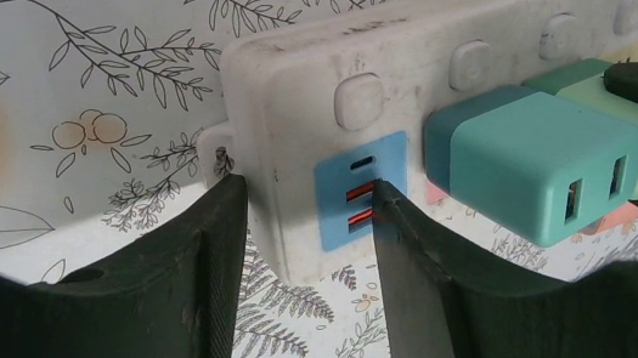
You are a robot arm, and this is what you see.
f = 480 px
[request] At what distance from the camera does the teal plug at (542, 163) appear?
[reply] About 118 mm.
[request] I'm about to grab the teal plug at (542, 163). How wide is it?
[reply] I'd put it at 59 mm.
